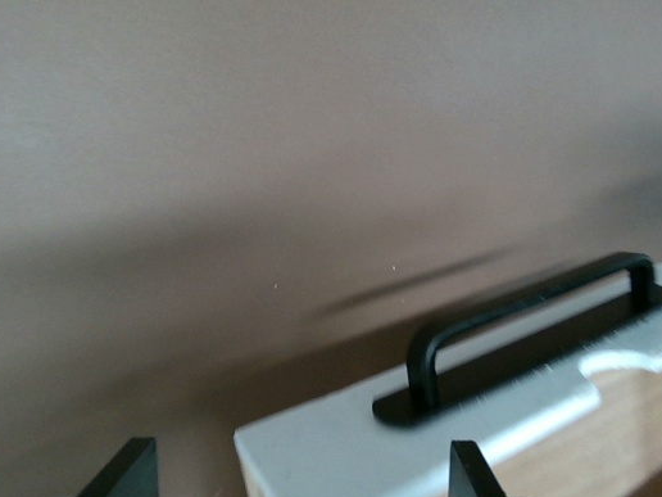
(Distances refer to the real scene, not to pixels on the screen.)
the point at (234, 462) / the point at (445, 351) distance:
182 millimetres
handle position in the image:
(525, 326)
